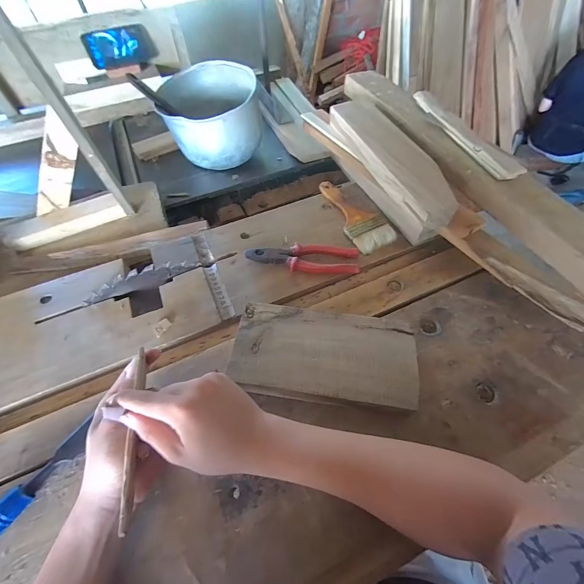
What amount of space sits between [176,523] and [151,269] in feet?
1.06

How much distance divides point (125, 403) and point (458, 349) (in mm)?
388

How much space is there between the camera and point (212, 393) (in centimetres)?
26.3

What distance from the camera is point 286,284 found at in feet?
1.49

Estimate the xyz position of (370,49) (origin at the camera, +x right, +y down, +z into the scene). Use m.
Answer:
(0.577, -1.787, 2.177)

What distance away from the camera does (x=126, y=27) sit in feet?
2.85

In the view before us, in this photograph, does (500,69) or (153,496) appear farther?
(500,69)

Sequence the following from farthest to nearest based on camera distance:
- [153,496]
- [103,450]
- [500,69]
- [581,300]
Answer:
1. [500,69]
2. [581,300]
3. [153,496]
4. [103,450]

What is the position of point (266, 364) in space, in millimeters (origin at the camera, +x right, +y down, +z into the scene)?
(-30, 85, 349)

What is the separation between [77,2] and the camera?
1061 mm

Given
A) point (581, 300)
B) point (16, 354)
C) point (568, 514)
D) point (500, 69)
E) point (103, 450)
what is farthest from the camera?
point (500, 69)

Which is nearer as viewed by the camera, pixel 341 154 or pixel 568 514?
pixel 341 154

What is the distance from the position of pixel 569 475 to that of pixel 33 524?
1506 mm

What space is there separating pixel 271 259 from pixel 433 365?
274 mm

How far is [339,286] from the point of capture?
18.65 inches

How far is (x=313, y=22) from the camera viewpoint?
2.17 m

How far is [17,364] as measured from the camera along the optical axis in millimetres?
395

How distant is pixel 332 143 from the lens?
583 millimetres

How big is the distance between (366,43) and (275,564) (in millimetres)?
2930

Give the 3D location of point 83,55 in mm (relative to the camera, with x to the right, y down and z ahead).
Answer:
(-628, -713, 890)

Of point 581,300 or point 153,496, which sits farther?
point 581,300

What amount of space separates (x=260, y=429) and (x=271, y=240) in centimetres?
32.0

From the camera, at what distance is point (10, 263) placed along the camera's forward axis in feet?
1.79
